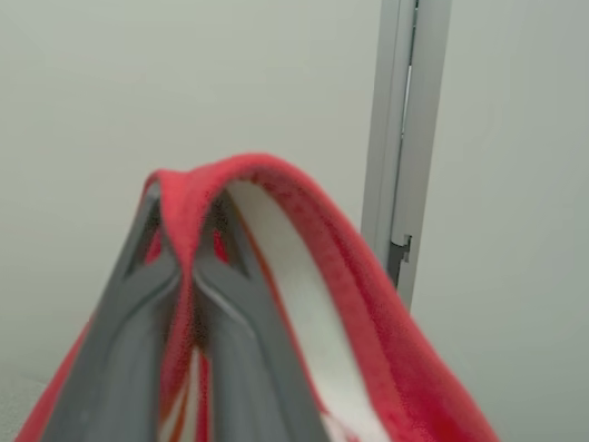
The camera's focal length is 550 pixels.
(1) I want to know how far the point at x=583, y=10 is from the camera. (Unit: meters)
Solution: 0.579 meters
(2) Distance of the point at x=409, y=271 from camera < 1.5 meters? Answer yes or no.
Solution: yes
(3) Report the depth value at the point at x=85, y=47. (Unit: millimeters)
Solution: 736 millimeters
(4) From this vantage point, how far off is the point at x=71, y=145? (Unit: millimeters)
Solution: 789 millimeters
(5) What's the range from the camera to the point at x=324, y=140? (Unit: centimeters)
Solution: 68.9 centimeters
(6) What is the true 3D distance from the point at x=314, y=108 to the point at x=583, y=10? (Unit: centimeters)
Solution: 29.2 centimeters
